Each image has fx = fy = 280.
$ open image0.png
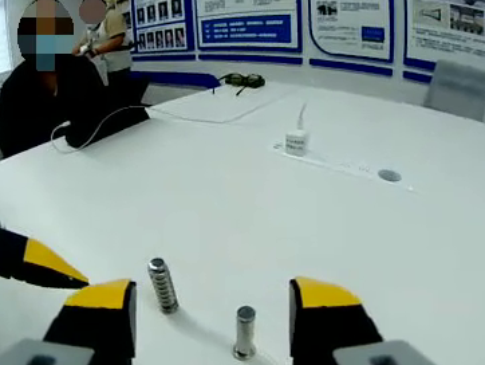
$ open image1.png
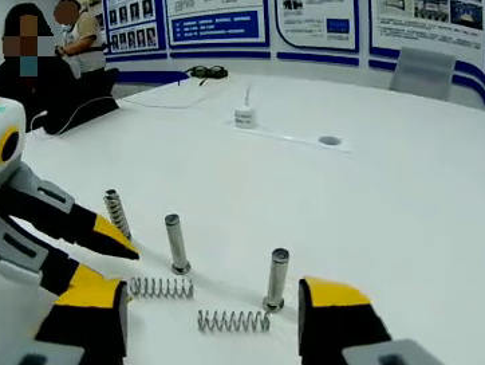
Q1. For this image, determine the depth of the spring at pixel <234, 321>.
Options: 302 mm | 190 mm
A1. 190 mm

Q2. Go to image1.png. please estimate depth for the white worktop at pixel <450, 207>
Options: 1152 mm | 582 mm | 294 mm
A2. 294 mm

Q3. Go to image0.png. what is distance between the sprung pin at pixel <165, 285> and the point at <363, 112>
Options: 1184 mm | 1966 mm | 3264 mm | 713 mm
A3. 713 mm

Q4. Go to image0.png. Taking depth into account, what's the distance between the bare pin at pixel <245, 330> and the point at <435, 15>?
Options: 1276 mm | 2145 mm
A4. 2145 mm

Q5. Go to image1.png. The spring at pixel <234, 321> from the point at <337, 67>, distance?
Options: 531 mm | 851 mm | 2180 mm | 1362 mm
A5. 2180 mm

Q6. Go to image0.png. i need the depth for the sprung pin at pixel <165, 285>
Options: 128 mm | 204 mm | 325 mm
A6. 204 mm

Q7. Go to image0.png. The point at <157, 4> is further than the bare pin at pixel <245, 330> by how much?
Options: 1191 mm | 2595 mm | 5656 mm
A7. 2595 mm

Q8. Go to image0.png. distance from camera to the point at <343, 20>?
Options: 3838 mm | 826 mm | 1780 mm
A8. 1780 mm

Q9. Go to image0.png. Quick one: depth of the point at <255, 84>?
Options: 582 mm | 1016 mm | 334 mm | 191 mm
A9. 1016 mm

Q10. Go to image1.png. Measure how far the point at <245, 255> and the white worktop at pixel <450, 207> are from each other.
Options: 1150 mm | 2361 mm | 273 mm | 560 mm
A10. 273 mm

